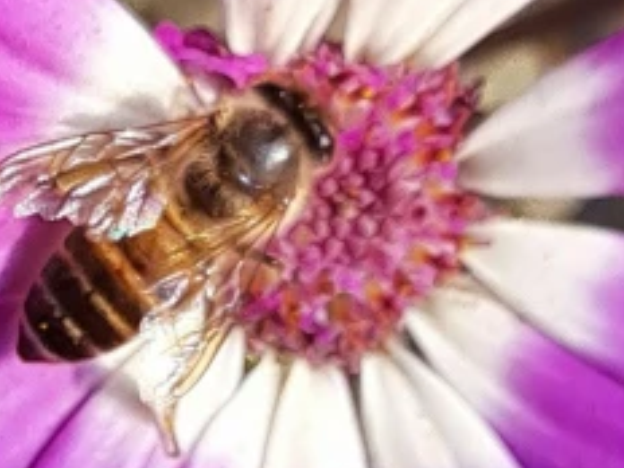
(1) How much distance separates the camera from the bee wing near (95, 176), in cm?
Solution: 9.1 cm
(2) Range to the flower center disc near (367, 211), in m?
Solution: 0.103 m
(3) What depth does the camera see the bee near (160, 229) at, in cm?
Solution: 9.3 cm
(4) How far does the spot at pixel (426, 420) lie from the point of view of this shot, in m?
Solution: 0.098 m
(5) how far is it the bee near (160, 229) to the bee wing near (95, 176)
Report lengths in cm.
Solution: 0.3 cm
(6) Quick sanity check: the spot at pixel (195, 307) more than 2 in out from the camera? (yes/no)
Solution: yes
